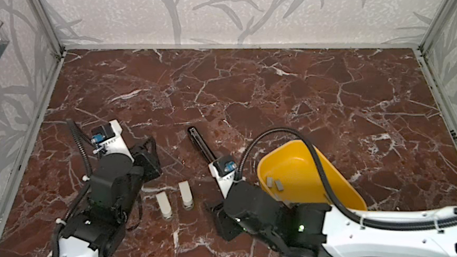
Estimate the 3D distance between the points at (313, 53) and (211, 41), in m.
0.330
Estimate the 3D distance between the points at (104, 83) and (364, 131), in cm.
75.3
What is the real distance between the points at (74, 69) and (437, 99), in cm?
109.7
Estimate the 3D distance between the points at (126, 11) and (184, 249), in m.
0.698
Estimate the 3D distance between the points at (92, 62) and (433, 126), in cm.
100.9
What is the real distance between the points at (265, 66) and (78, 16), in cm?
59.2
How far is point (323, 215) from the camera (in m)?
0.575
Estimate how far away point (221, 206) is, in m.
0.713
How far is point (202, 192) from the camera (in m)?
0.927
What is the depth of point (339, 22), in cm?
122.0
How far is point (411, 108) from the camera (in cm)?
109.7
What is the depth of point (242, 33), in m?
1.251
